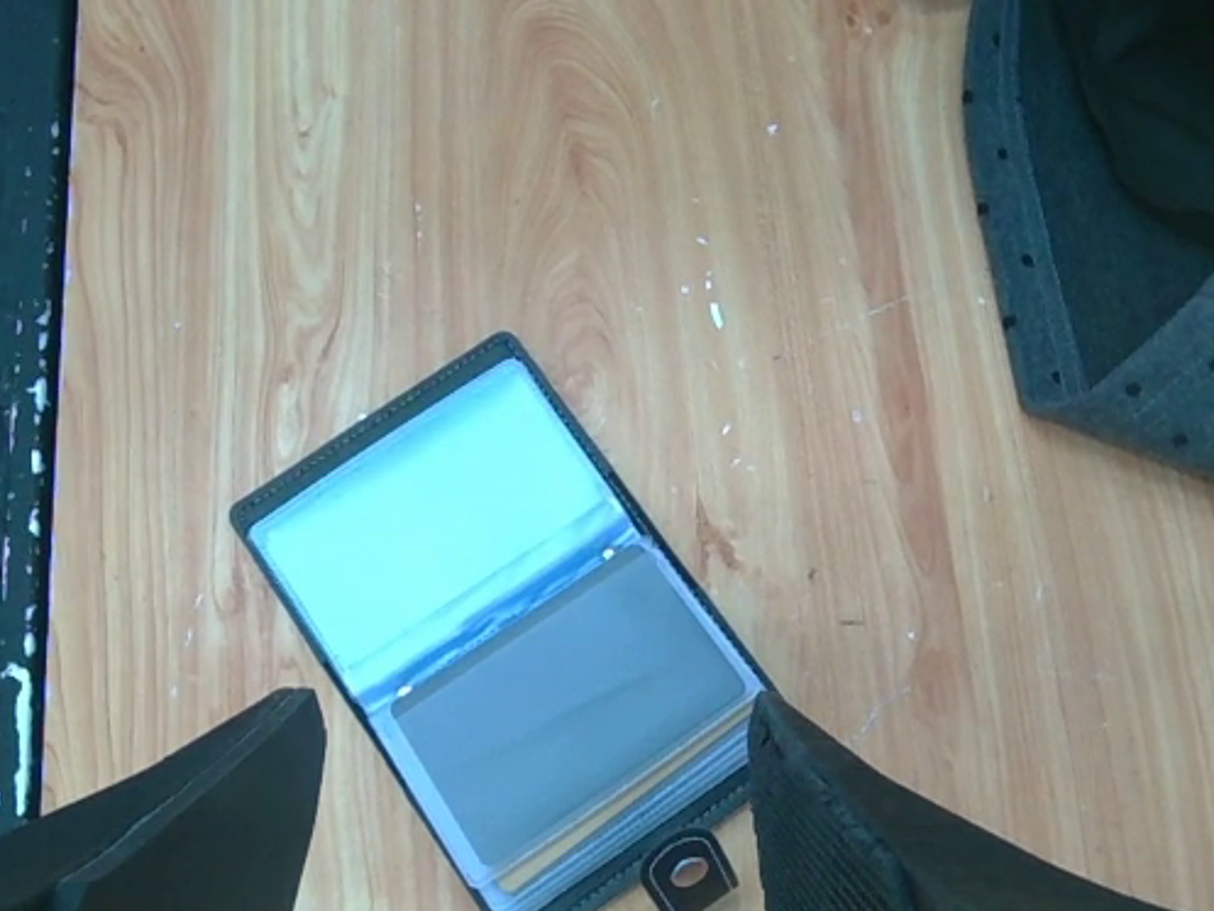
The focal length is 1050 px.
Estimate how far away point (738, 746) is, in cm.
28.7
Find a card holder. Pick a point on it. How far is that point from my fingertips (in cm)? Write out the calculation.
Where the fingertips would meet: pixel (522, 718), depth ≈ 14.9 cm
Card holder: pixel (533, 658), depth ≈ 29.3 cm
Forward = object depth - fingertip depth = 29.3 - 14.9 = 14.4 cm
Right of the fingertips ≈ -0.3 cm
Down from the fingertips ≈ 0.2 cm
Total distance = sqrt(forward^2 + right^2 + down^2) = sqrt(14.4^2 + (-0.3)^2 + 0.2^2) = 14.4 cm
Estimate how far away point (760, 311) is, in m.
0.33
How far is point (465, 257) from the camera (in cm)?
33.9
